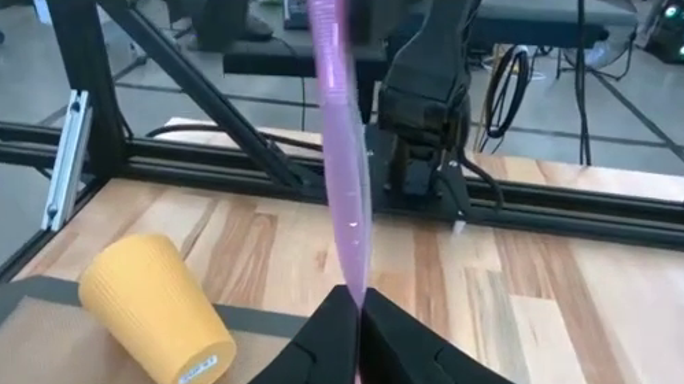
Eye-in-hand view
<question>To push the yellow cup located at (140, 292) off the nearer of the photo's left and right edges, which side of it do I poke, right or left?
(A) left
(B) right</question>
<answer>B</answer>
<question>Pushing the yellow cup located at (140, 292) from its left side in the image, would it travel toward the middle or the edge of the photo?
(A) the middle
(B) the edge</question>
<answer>A</answer>
